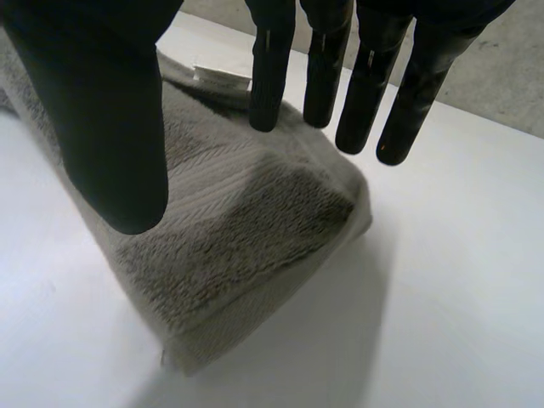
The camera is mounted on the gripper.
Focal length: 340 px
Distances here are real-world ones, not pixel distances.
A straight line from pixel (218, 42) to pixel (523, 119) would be 57 cm long.
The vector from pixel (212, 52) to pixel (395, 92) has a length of 34 cm.
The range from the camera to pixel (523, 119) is 57 cm.
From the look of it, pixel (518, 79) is 55 cm from the camera.
